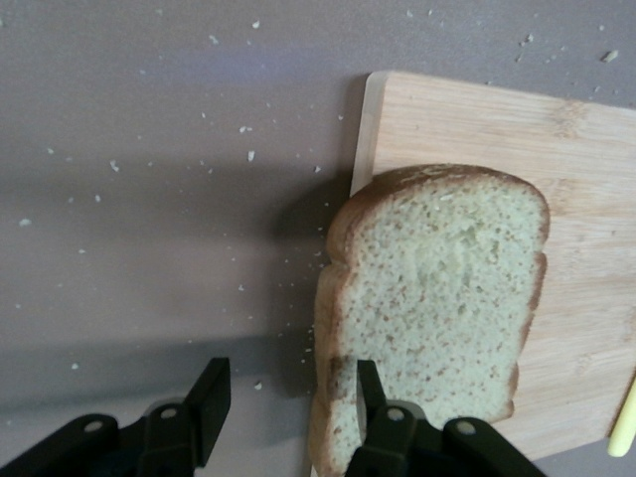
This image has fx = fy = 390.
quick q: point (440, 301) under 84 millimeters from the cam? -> No
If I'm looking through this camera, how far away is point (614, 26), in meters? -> 0.184
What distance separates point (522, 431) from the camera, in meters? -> 0.255
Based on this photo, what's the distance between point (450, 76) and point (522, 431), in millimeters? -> 233
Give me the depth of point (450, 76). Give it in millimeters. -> 164
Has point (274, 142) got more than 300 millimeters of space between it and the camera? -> No
